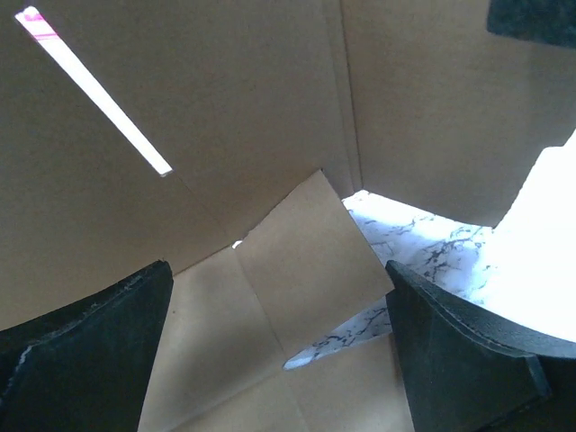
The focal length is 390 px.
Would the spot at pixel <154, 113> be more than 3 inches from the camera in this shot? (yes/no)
Yes.
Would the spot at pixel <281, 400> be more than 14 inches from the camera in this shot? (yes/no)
No.
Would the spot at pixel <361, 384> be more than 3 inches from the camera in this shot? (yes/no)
Yes.
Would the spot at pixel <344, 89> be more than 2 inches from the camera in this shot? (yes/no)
Yes.
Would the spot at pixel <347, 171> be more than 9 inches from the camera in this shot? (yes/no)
No.
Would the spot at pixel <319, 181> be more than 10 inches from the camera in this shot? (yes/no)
No.
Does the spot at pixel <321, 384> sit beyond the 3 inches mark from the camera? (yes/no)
Yes.
